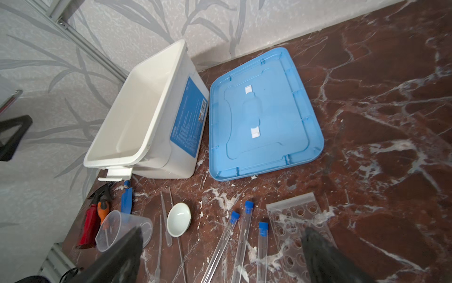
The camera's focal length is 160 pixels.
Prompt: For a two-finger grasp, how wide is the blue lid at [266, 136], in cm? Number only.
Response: 25.4

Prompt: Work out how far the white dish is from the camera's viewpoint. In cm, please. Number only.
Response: 37.3

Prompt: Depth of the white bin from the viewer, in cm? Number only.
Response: 28.1

